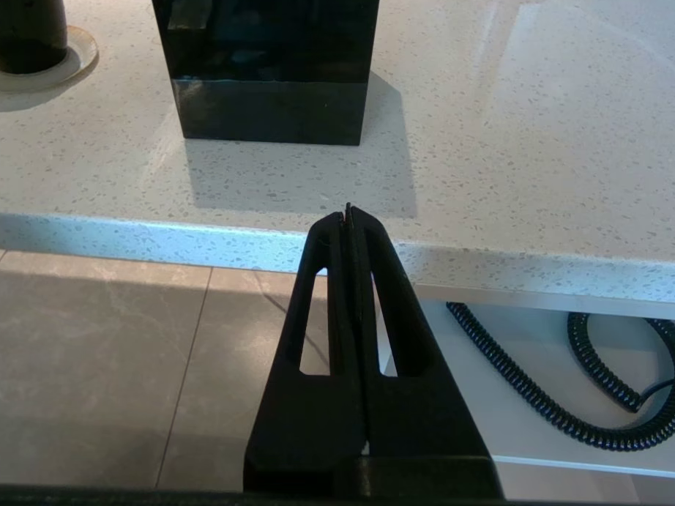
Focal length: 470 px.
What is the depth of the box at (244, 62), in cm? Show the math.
Actual size ~ 12.4 cm
Edge pixels: (165, 62), (370, 62)
Size in the image = 370 - 165 = 205 px
Depth = focal length * actual size / size in the image = 470 * 12.4 / 205 = 28.4 cm
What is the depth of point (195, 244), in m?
0.304
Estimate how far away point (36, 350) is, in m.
1.169
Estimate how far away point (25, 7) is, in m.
0.361
